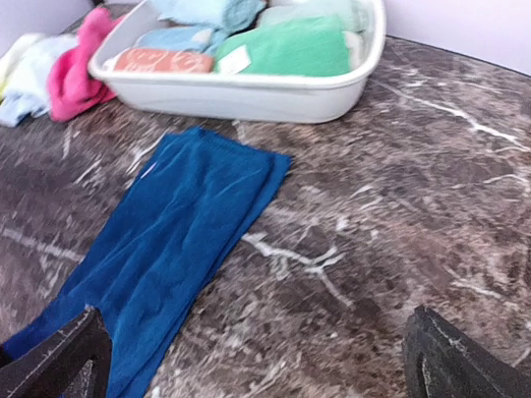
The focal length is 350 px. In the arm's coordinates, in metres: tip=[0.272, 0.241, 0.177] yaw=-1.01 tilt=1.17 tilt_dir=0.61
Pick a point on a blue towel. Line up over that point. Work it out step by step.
Blue towel: pixel (178, 236)
Spot straight below the gripper: (283, 378)
Gap right in the image ≈ -0.091 m
Gap up in the image ≈ 0.124 m
Image right, in the arm's axes = (cos(yaw), sin(yaw)) = (cos(-1.01), sin(-1.01)) = (0.532, -0.847)
Image up, in the arm's axes = (-sin(yaw), cos(yaw)) = (0.847, 0.532)
Move = gap right × image right + gap up × image up = -0.091 × (0.532, -0.847) + 0.124 × (0.847, 0.532) = (0.057, 0.143) m
New position = tip + move = (0.272, 0.241) + (0.057, 0.143) = (0.329, 0.384) m
Length of the move = √(0.057² + 0.143²) = 0.154 m
Lined up to begin with (within 0.02 m)? 0.154 ≥ 0.02, so no
